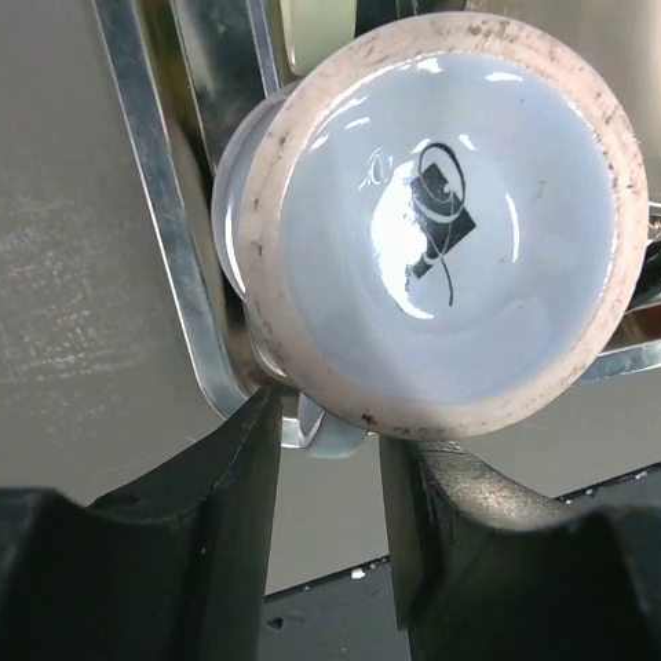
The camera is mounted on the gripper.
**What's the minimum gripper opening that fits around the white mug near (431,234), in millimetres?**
I'd put it at 64 mm.

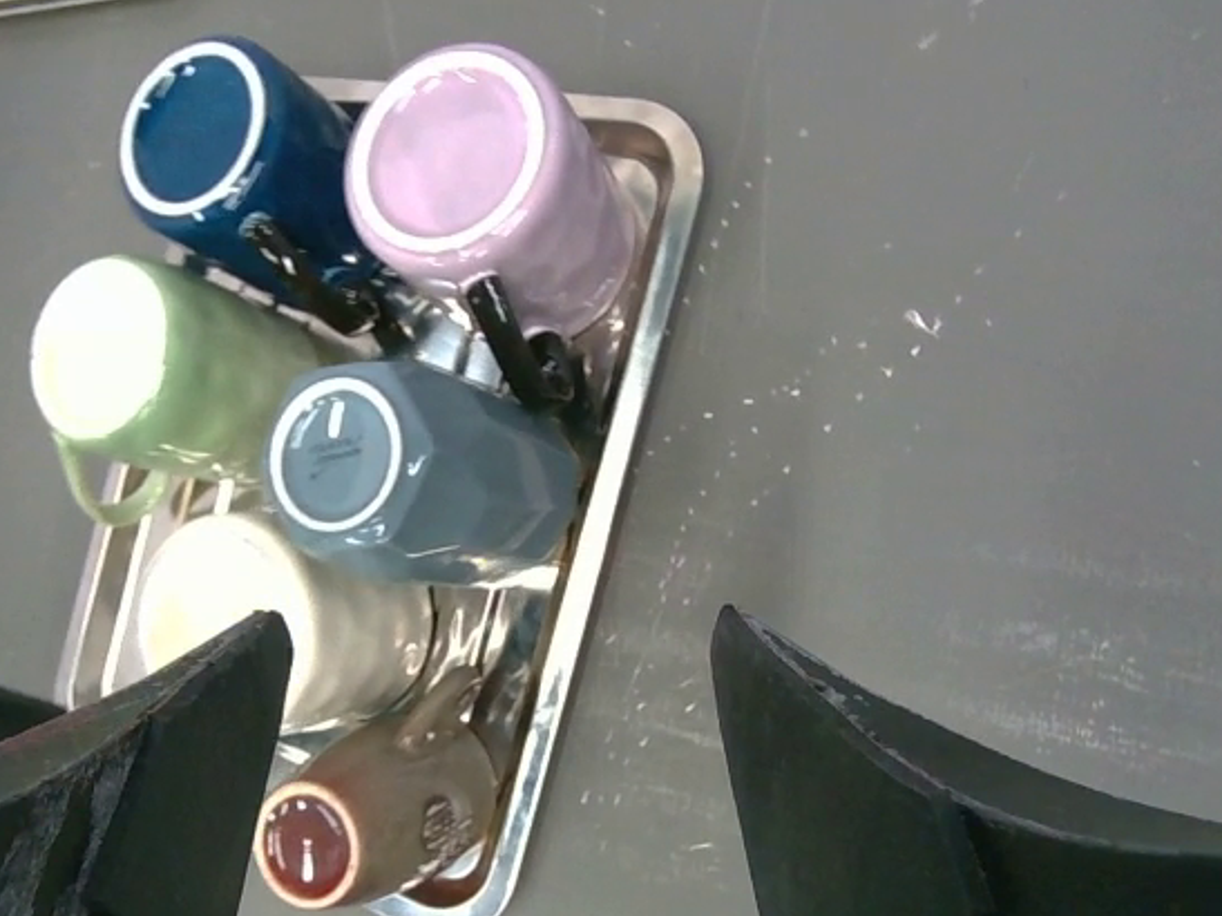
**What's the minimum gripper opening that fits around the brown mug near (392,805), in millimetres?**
I'd put it at 59 mm.

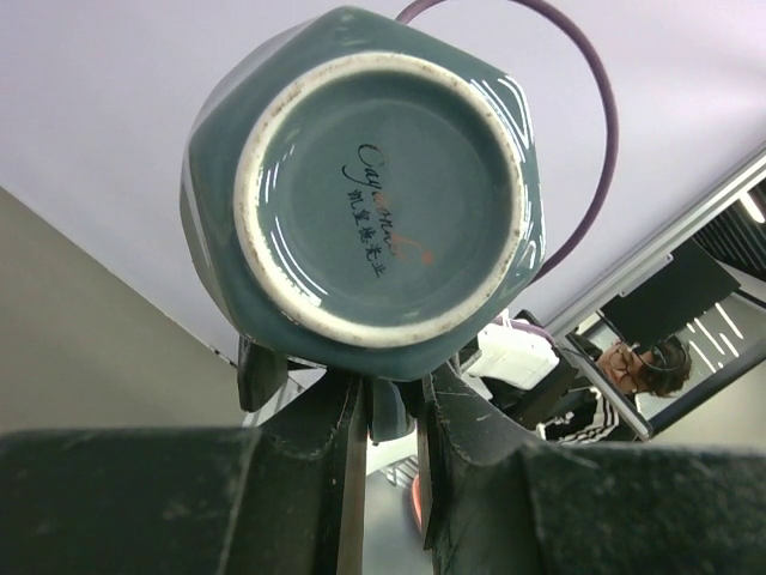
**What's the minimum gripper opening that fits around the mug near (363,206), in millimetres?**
I'd put it at 63 mm.

